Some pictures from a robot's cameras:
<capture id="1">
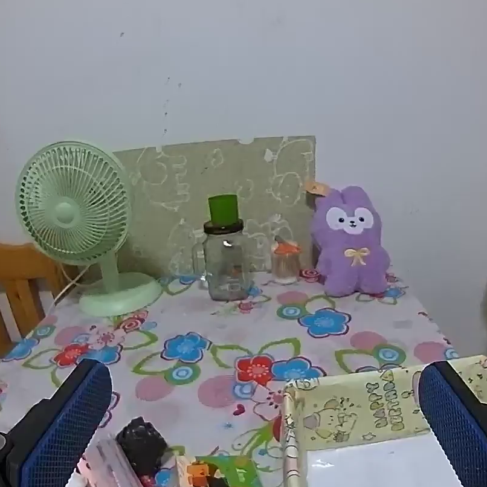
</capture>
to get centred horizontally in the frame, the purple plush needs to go left.
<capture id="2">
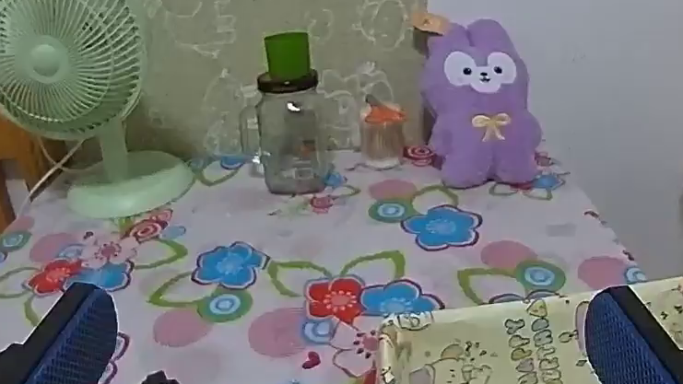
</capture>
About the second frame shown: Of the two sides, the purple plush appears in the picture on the right.
